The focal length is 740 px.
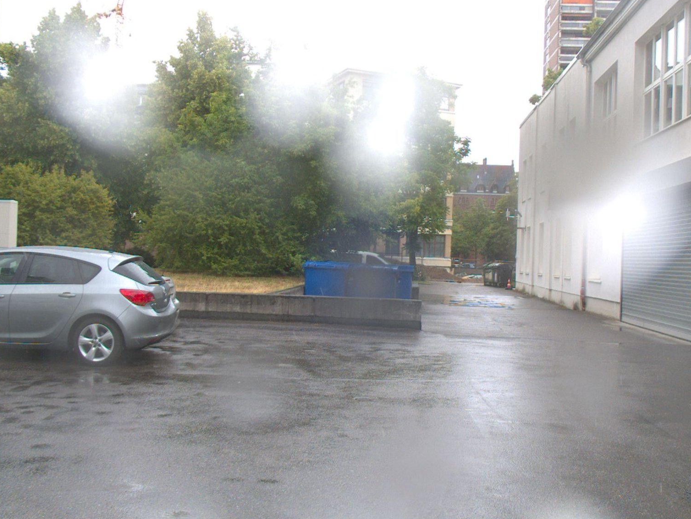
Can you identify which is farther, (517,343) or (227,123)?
(227,123)

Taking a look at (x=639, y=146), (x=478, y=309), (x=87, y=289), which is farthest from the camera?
(x=478, y=309)

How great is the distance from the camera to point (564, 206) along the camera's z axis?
86.1 feet

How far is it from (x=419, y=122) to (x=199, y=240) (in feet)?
107

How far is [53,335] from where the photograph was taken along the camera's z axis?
9.79 metres

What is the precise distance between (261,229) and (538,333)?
1113 cm

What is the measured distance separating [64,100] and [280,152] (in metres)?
17.1

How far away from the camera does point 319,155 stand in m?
23.3

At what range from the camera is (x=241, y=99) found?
86.9 feet

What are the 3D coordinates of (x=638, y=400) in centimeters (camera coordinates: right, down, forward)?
(333, 152, 836)

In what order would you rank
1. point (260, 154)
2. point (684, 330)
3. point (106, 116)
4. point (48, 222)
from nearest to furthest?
point (684, 330) < point (48, 222) < point (260, 154) < point (106, 116)

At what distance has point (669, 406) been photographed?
26.2 feet

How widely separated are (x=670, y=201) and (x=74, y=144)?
1134 inches

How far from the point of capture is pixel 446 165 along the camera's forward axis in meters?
52.1

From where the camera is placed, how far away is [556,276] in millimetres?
30478

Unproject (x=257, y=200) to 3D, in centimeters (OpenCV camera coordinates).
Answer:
(-280, -178, 2357)

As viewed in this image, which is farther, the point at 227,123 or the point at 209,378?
the point at 227,123

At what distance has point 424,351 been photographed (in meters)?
12.1

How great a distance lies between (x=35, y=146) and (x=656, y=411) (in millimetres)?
34906

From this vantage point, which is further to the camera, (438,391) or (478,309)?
(478,309)

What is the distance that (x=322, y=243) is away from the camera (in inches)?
994

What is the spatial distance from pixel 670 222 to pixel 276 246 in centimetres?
1206

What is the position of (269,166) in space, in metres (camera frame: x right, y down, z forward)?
(-2.96, -3.42, 28.73)
